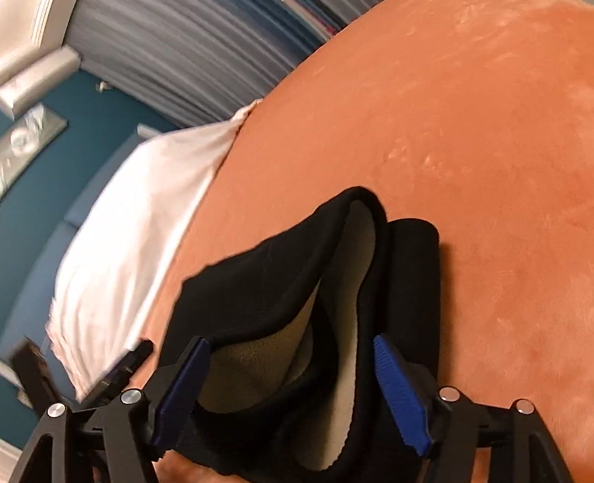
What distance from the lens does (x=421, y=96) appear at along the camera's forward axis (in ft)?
0.93

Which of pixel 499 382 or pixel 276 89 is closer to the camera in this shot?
pixel 499 382

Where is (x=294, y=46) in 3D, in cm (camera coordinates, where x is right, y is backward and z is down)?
(-0.7, -165.6, -137.3)

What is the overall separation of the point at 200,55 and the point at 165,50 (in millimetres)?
330

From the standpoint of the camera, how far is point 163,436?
0.06m

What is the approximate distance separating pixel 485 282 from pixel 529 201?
0.06 metres

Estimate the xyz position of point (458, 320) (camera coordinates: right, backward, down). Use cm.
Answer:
(8.8, -13.3, 4.1)

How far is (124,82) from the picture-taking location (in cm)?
200.7

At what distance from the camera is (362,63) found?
1.736ft

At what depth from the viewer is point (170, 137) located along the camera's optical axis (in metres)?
1.21

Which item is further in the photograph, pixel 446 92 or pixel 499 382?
pixel 446 92

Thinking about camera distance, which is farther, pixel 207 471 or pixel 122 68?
pixel 122 68

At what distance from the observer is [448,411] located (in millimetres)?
63

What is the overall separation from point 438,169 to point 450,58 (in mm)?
213

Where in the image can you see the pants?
(292, 295)

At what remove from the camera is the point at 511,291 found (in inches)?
4.61

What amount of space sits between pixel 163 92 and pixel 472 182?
8.821 feet

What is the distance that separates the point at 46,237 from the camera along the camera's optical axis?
4.191 ft
